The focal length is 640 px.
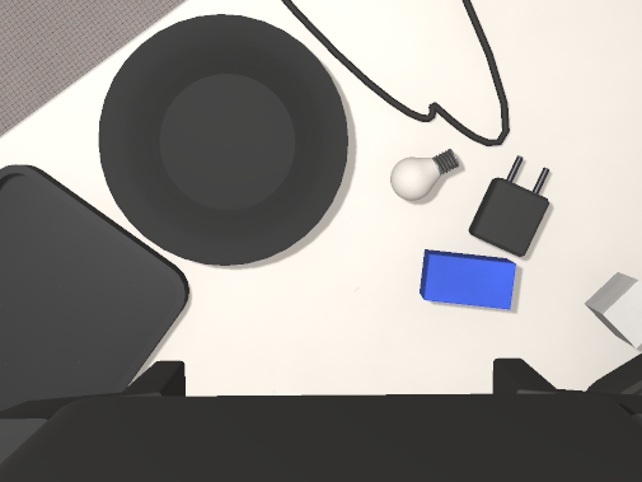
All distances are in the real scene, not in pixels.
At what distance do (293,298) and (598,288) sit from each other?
20.8 centimetres

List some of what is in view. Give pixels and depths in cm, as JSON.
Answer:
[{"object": "block", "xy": [467, 279], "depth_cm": 41.0}, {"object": "cube", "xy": [628, 309], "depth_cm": 40.3}, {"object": "plate", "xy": [223, 139], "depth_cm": 42.6}, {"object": "bulb", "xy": [420, 174], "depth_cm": 40.1}, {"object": "charger", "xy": [510, 213], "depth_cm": 40.9}, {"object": "tray", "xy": [32, 303], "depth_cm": 44.5}]

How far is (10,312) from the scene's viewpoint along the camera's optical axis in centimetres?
44.6

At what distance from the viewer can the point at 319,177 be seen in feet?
1.37

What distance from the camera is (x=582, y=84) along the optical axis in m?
0.42

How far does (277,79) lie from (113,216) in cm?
14.6

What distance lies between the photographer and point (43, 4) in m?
1.23

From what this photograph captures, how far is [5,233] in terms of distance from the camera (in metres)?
0.44

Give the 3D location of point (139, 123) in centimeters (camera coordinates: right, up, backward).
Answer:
(-12.0, 7.7, -42.1)

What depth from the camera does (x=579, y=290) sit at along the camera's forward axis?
43.4 cm

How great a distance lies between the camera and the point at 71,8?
1227mm

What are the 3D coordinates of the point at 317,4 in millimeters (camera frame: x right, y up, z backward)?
(-2, 157, -418)

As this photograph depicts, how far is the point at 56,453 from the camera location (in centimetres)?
9.3
